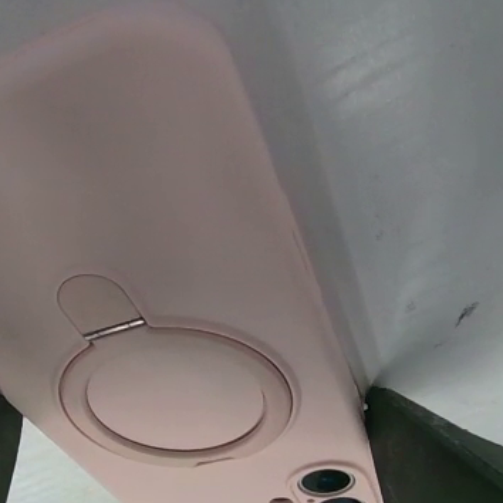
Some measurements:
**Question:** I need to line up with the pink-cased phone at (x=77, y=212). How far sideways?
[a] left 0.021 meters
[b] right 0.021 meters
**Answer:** [a] left 0.021 meters

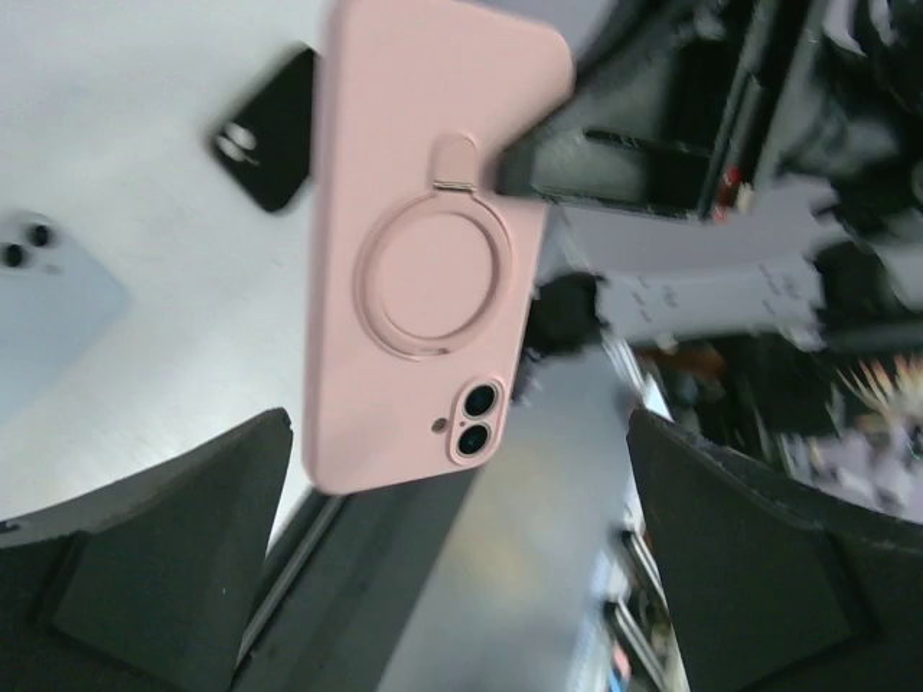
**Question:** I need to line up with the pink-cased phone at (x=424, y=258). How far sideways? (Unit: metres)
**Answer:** left 0.012 meters

